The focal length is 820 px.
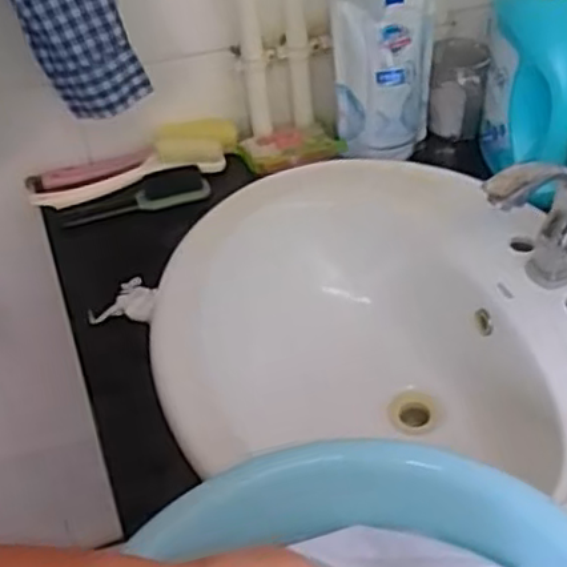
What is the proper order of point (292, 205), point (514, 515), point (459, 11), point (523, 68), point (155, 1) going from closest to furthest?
point (514, 515) < point (523, 68) < point (292, 205) < point (459, 11) < point (155, 1)

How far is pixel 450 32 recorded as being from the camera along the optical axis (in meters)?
1.010

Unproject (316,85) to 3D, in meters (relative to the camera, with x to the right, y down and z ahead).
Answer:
(0.042, -0.242, 1.021)

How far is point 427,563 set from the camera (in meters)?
0.525

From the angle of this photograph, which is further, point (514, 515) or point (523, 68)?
point (523, 68)

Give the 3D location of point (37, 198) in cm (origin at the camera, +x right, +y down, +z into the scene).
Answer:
(-27.2, -9.3, 96.1)

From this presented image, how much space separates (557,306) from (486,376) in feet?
0.332

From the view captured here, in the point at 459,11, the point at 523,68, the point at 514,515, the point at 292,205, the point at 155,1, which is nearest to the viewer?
the point at 514,515

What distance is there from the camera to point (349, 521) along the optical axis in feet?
1.805

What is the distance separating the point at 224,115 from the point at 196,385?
13.10 inches

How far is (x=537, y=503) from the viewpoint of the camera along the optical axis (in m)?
0.502

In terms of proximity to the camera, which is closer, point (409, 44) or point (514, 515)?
point (514, 515)

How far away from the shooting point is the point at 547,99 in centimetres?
84.0

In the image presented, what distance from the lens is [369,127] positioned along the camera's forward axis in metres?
0.956

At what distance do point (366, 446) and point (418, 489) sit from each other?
0.044 m

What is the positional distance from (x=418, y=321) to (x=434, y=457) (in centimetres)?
33.9

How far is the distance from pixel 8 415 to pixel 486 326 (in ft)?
2.135

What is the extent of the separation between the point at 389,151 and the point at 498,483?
0.549 m

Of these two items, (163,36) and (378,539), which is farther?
(163,36)

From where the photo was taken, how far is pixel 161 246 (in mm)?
920

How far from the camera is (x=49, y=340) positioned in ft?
3.580

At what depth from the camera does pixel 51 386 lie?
1.111 meters

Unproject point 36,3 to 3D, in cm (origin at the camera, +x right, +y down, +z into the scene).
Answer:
(-23.2, -26.5, 82.8)
